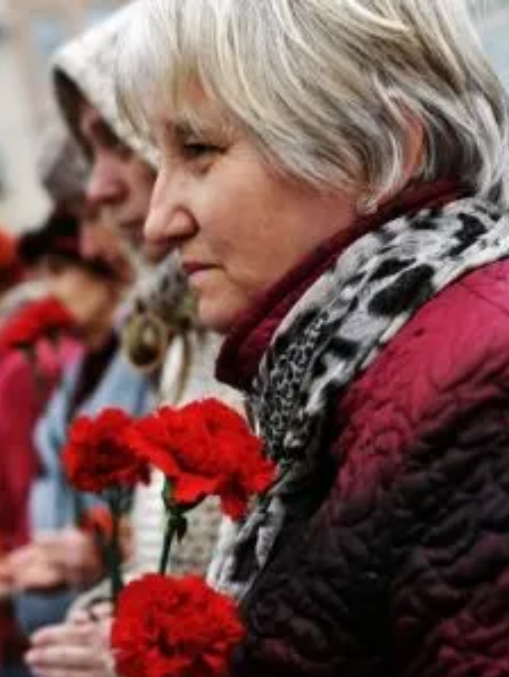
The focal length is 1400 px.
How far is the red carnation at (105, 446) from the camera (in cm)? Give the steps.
Edges: (67, 480), (144, 459)
Physical size ~ 8.3 cm
Size in the image = sqrt((144 - 67)**2 + (480 - 459)**2) = 80 px
Distance = focal length * physical size / size in the image = 1400 * 8.3 / 80 = 145.3 cm
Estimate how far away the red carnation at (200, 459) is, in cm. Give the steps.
Edges: (156, 410), (244, 516)
Physical size ~ 12.1 cm
Size in the image = sqrt((244 - 156)**2 + (516 - 410)**2) = 138 px
Distance = focal length * physical size / size in the image = 1400 * 12.1 / 138 = 122.8 cm
